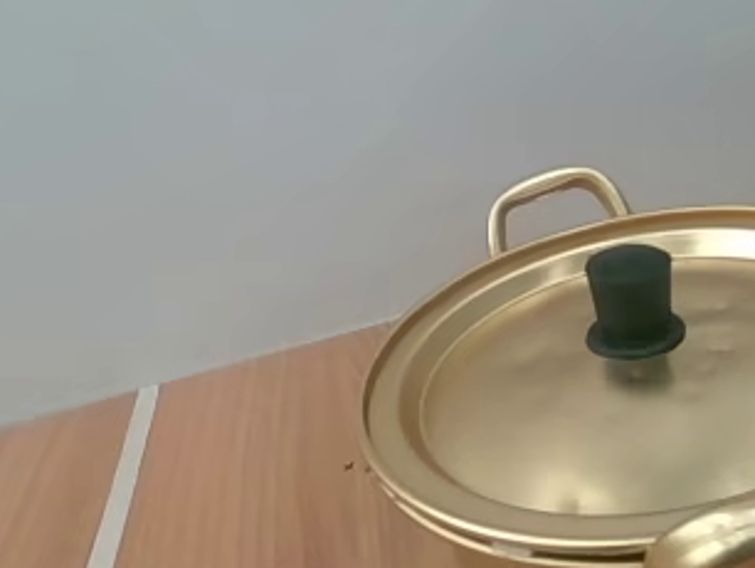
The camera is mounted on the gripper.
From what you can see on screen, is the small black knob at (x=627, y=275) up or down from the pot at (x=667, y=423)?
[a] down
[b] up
b
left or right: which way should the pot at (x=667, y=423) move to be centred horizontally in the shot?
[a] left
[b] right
a
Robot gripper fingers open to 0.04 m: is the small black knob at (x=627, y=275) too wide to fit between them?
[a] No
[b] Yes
a
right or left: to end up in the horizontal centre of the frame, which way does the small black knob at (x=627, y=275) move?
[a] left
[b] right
a
